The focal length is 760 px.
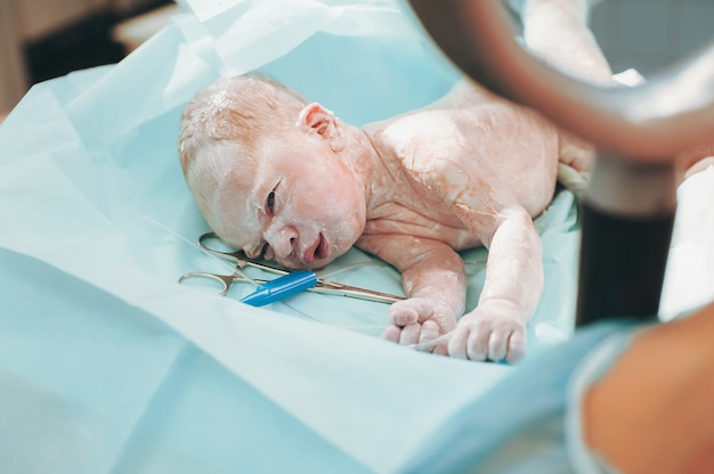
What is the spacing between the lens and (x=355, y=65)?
1183mm

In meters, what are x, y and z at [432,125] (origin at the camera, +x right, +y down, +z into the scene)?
(0.09, -0.13, 0.92)

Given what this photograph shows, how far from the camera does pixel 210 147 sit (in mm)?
870

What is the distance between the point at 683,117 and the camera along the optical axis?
28 centimetres

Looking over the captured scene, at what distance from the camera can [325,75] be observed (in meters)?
1.17

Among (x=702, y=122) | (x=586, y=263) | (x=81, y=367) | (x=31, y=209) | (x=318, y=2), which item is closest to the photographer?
(x=702, y=122)

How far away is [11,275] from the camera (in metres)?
0.68

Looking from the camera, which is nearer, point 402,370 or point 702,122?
point 702,122

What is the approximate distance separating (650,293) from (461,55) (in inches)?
5.4

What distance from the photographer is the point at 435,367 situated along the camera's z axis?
48 cm

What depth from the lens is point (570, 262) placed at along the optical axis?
31.8 inches

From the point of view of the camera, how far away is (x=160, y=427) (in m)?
0.54

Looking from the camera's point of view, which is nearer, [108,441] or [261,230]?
[108,441]

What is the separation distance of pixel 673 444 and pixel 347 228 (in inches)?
23.8

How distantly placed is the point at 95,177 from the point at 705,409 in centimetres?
76

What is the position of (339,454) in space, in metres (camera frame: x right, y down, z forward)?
(-0.01, 0.14, 0.47)

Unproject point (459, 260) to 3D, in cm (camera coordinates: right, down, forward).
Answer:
(12, 3, 89)

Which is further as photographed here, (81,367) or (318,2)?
(318,2)

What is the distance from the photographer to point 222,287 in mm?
835

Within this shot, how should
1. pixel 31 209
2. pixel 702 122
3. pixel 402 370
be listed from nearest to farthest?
pixel 702 122 → pixel 402 370 → pixel 31 209

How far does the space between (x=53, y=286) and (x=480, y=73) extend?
50 cm

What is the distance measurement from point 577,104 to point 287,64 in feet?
3.00

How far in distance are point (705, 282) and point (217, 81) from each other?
63cm
